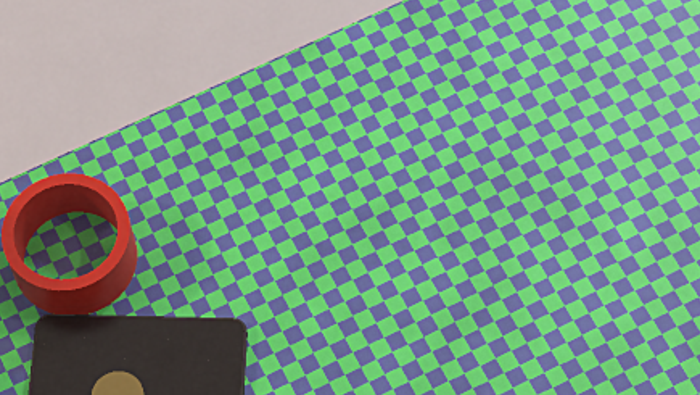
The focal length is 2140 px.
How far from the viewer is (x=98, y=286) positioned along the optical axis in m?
1.532

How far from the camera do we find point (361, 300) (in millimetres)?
1564

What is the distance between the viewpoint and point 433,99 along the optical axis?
1.635m

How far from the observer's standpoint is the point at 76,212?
1.600 meters

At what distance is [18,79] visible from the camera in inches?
101.24

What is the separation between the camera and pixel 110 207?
1559 mm
